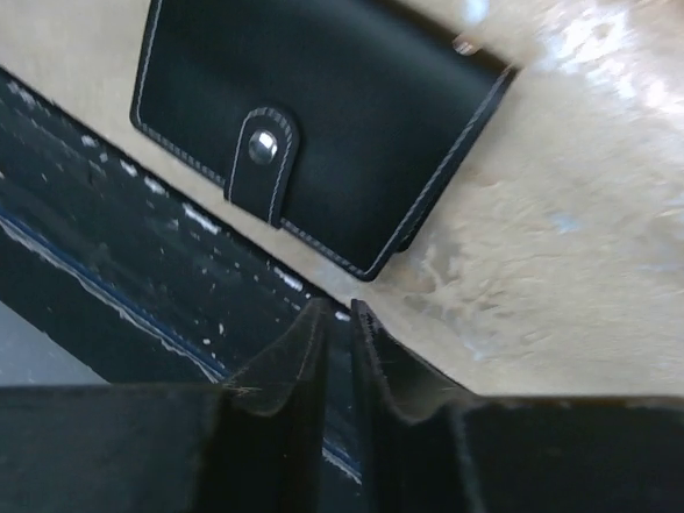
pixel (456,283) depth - 161 mm
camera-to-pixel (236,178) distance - 150 mm
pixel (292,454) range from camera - 62 mm
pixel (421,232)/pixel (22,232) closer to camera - pixel (421,232)
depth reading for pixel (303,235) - 155 mm
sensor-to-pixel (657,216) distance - 134 mm
